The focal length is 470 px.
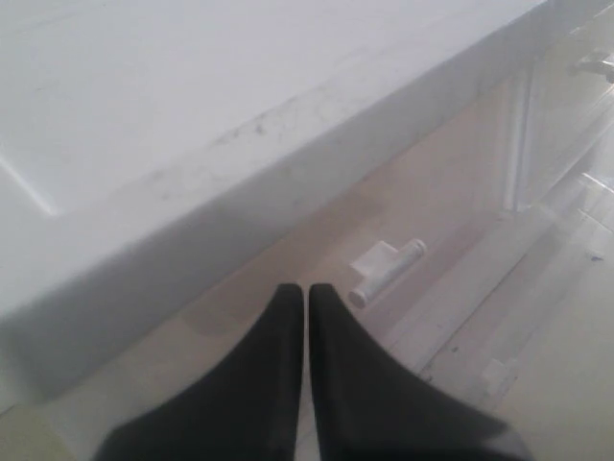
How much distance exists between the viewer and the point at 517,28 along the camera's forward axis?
6.87 inches

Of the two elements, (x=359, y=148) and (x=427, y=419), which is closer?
(x=427, y=419)

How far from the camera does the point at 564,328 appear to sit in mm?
331

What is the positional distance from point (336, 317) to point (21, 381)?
0.202 ft

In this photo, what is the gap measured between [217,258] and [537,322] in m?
0.30

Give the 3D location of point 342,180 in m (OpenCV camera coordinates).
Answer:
(0.010, -0.008, 0.129)

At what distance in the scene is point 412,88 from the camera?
14.0 cm

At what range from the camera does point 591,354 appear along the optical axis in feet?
1.03

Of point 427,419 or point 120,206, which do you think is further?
point 120,206

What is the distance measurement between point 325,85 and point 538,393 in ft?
0.86

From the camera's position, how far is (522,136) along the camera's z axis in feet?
0.74

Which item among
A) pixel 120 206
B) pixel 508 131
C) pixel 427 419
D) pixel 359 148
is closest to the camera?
pixel 427 419

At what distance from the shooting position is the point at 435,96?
14.9 centimetres

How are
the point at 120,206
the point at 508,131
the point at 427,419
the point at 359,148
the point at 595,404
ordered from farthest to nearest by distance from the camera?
1. the point at 595,404
2. the point at 508,131
3. the point at 359,148
4. the point at 120,206
5. the point at 427,419

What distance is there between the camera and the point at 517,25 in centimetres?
17.4

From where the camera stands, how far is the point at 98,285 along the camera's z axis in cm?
8.7

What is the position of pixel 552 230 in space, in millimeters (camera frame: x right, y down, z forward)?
(210, 18, 405)

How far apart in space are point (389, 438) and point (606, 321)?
13.33 inches

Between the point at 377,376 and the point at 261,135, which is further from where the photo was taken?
the point at 261,135

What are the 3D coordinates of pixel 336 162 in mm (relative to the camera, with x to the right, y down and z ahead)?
(8, -12, 125)

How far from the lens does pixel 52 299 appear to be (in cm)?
8.3

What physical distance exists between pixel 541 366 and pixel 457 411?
28.7cm

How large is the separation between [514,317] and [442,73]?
0.824ft
